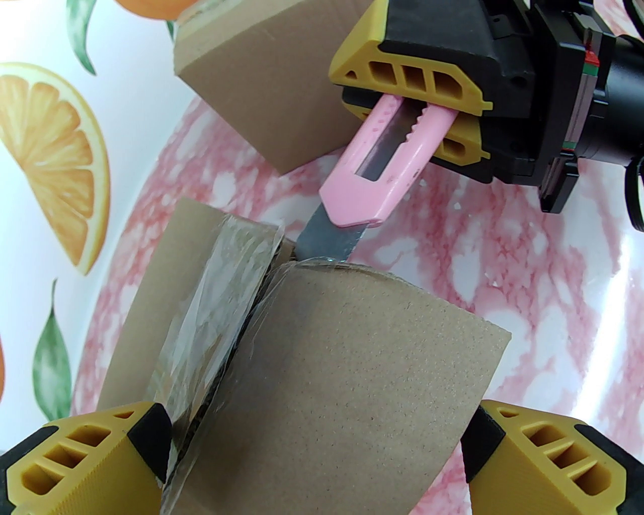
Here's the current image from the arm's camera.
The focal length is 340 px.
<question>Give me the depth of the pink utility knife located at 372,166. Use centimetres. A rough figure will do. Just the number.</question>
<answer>10</answer>
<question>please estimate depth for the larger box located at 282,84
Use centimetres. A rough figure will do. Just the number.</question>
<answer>23</answer>
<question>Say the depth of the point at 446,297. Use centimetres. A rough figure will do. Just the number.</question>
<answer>24</answer>
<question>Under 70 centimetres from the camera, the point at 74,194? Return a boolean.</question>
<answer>True</answer>
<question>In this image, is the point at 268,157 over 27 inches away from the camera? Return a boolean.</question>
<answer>False</answer>
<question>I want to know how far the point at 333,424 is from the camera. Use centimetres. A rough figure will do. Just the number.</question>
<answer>8</answer>
